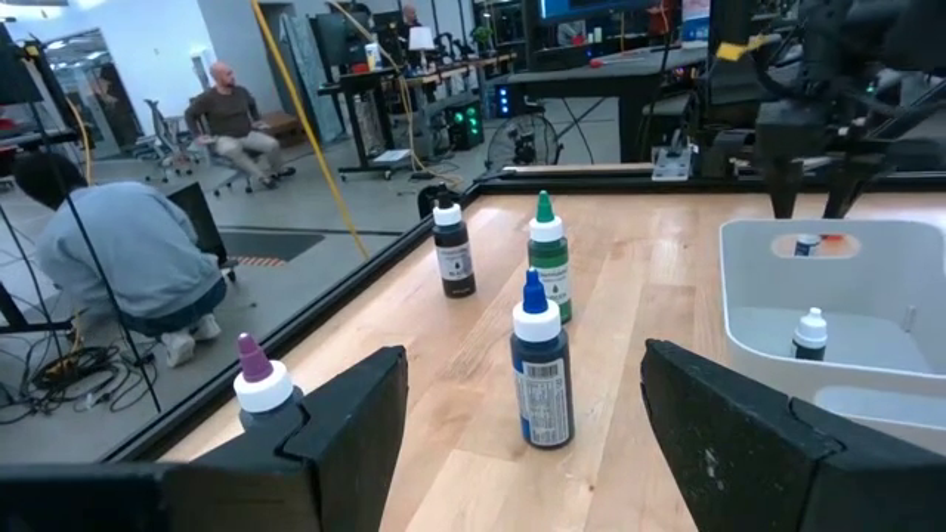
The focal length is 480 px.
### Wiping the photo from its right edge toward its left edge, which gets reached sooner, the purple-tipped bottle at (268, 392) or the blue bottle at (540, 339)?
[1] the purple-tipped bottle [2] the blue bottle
2

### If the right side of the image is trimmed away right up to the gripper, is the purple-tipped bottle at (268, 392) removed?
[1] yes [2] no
2

